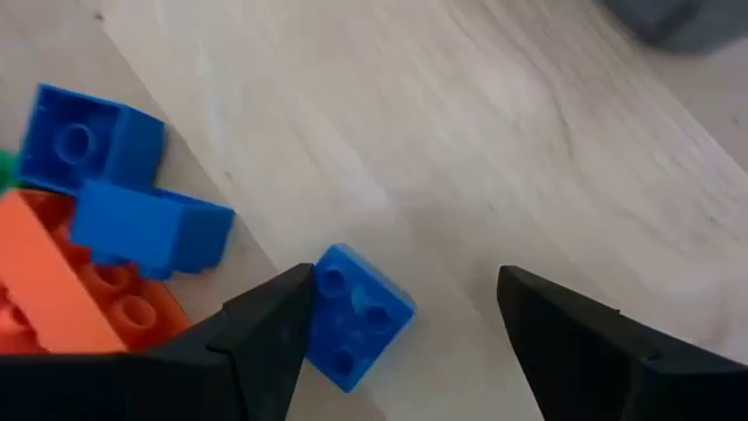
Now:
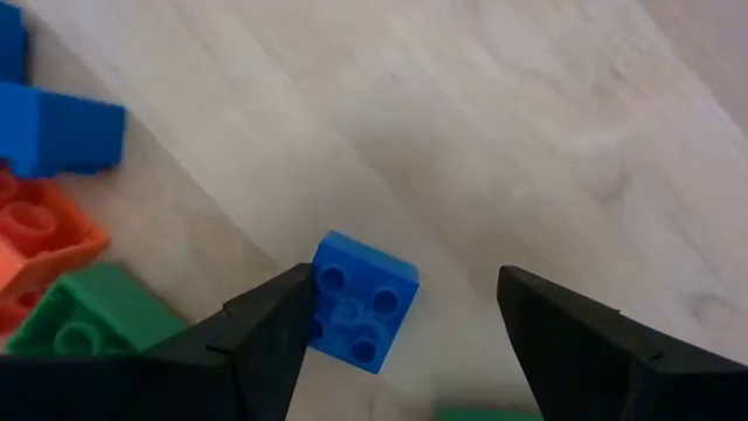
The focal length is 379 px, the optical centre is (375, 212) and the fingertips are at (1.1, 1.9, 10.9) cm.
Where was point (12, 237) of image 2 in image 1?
[119, 329]
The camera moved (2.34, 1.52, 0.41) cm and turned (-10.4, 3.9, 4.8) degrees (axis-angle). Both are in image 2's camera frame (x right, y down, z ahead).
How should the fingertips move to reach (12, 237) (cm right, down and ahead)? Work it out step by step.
Match in image 1: (119, 329)
Lens distortion: small
Without the rotation = (119, 329) rotated by (10.4, -3.9, -4.8) degrees = (100, 283)
Shift in x = 100 − 12 = 88 px
Pixels from centre = 100 − 375 = -275 px
Depth = (focal length × move right − pixels from centre × move ahead) / shift = (379 × 2.34 − (-275) × 0.41) / 88 = (886.86 − (-112.75)) / 88 = 999.61 / 88 = 11.4 cm
Right of the camera = (x − centre x) × depth / focal length = (12 − 375) × 11.4 / 379 = -10.9 cm
Down from the camera = (y − centre y) × depth / focal length = (237 − 212) × 11.4 / 379 = 0.8 cm
From the fingertips = (right, down, depth) − fingertips = (-10.9, 0.8, 11.4) − (1.1, 1.9, 10.9) = (-12.0, -1.1, 0.5) cm
Between the fingers? no
